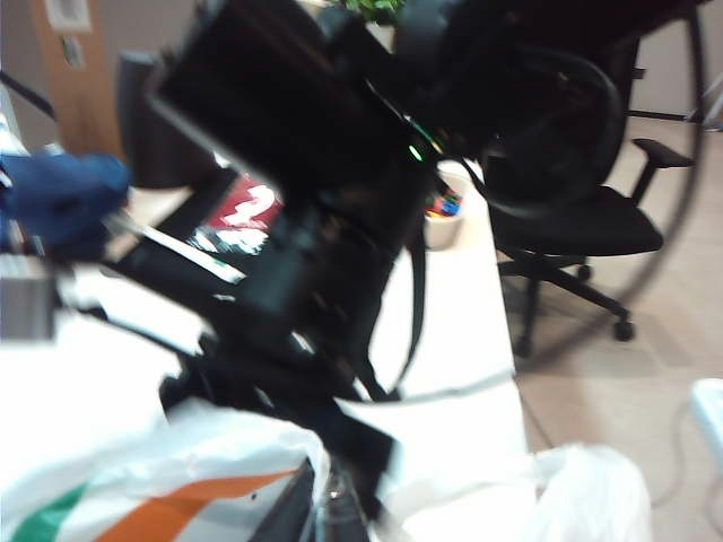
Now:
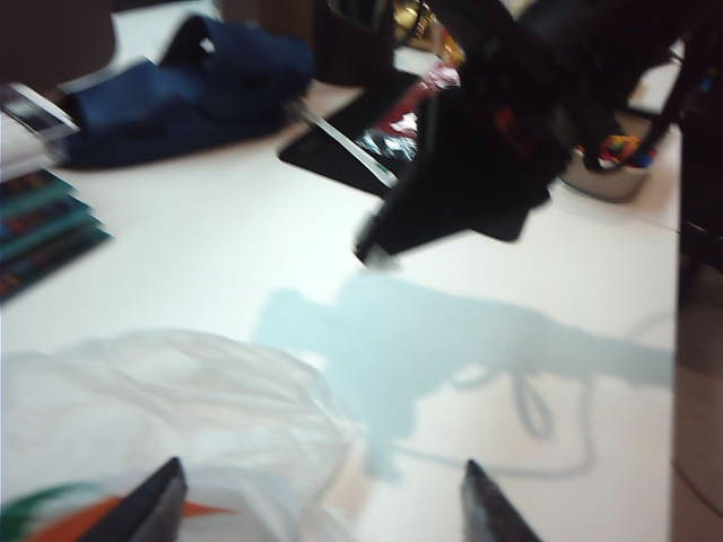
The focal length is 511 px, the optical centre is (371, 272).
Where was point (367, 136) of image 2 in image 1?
[199, 234]
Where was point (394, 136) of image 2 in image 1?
[227, 229]
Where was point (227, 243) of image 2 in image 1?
[57, 381]
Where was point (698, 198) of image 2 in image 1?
[518, 225]
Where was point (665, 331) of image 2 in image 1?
[503, 354]
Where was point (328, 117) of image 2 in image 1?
[155, 225]
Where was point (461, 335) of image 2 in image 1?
hidden
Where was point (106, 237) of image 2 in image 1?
out of view
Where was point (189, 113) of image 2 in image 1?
out of view
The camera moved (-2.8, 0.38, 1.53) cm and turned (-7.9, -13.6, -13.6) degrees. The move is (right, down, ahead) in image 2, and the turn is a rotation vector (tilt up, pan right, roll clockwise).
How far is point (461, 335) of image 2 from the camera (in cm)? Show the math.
Same point in image 1: hidden, so can't triangulate
Depth: about 41.0 cm
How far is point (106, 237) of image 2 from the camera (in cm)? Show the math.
Same point in image 1: out of view, so can't triangulate
Depth: about 44.6 cm
